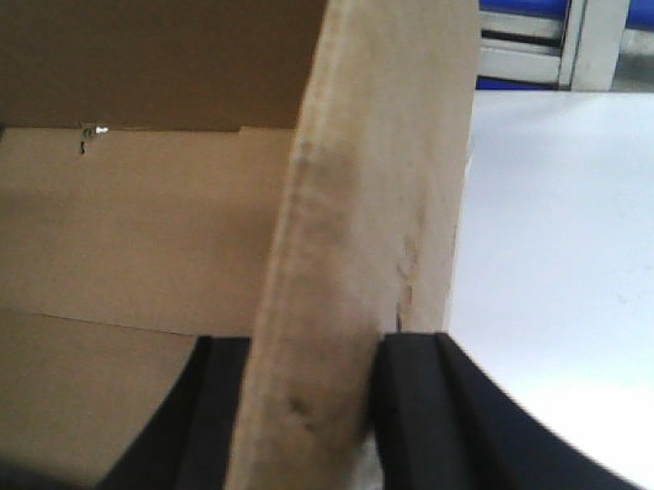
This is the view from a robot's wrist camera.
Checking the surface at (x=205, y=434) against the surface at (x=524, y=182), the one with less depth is the surface at (x=205, y=434).
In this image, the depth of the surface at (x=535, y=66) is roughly 73.2 centimetres.
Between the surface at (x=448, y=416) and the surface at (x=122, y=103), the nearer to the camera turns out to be the surface at (x=448, y=416).
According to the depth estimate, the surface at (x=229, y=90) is 33.6 centimetres from the camera.
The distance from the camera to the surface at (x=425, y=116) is 13.7 centimetres.
